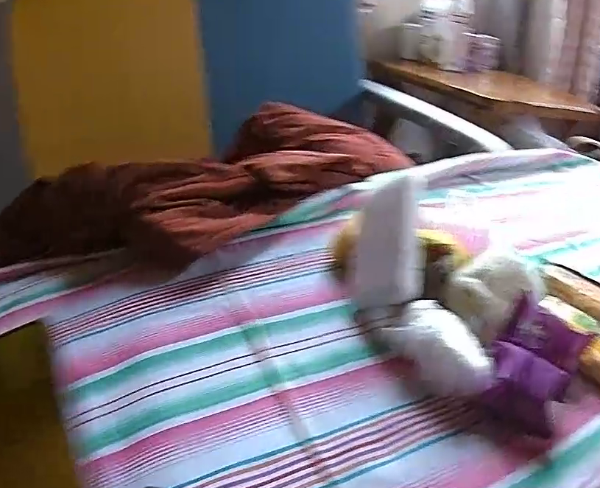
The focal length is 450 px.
(1) Estimate the camera's range to pixel (x=132, y=81). (in centimeters) Number only.
Solution: 84.3
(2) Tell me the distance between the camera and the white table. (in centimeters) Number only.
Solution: Not in the image
(3) Point to a maroon cloth, then give the depth in centimeters.
Solution: (x=208, y=196), 42.0 centimeters
